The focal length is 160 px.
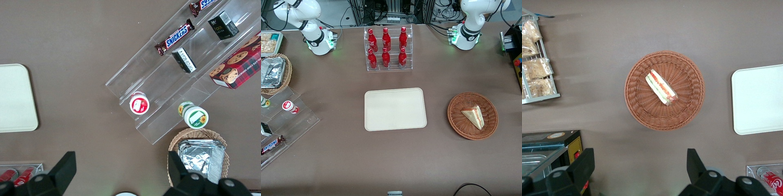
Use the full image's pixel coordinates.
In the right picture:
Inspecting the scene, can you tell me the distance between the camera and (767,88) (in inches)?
24.43

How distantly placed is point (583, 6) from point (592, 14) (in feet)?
0.14

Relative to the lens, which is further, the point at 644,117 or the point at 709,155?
the point at 709,155

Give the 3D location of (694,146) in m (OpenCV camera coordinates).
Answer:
(0.174, 0.196, 0.663)

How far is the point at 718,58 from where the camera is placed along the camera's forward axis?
1.995 feet

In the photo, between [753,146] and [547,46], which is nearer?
[547,46]

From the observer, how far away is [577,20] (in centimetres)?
59.7

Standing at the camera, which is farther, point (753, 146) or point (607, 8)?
point (753, 146)

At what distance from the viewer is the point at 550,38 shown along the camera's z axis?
609 mm

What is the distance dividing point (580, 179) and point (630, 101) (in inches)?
18.84

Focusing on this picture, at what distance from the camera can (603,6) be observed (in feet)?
1.93

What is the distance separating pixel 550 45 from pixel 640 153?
0.56 metres

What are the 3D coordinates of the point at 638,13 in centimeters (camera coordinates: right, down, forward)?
(-5.7, -32.4, 59.0)

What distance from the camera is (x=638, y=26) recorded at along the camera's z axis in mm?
596

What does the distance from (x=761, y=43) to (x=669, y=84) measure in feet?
1.25

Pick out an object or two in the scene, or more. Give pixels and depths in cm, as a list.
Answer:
- basket (636,106): 61.8 cm

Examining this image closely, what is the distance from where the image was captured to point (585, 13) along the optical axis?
1.946ft

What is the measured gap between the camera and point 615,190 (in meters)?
0.70
